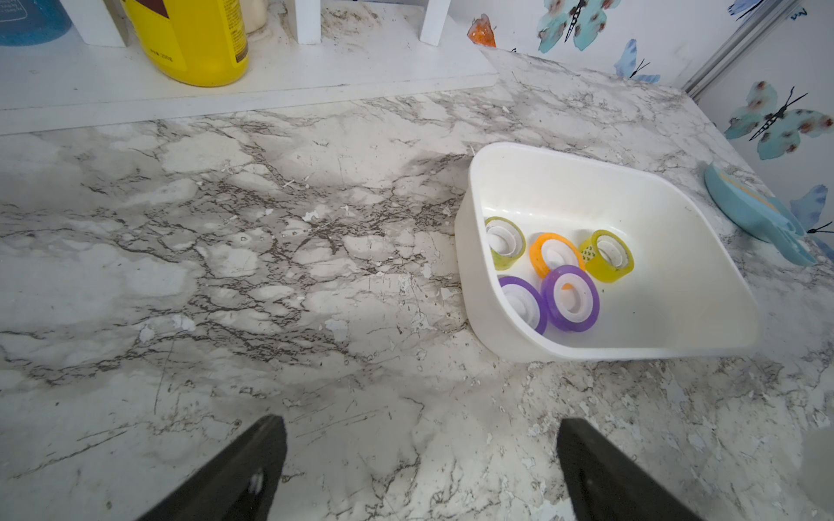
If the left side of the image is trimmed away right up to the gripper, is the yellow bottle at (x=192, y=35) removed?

yes

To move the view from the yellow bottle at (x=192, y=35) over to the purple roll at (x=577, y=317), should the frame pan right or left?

right

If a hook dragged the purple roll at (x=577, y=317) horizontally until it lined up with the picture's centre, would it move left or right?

left

